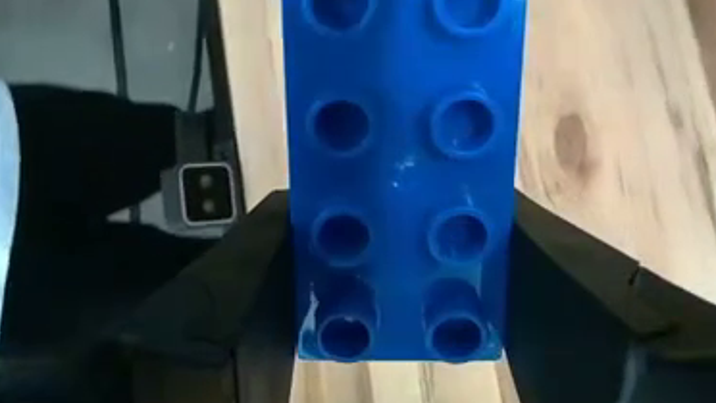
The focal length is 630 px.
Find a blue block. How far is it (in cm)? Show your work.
Position in the image: (403, 2)
Edge pixels: (289, 147), (514, 147)
Size in pixels = 514 - 289 = 225 px
True size ~ 2.9 cm
Depth = focal length * true size / size in pixels = 630 * 2.9 / 225 = 8.1 cm
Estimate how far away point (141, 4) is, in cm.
166.7
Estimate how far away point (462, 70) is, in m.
0.078
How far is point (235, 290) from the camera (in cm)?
7.0
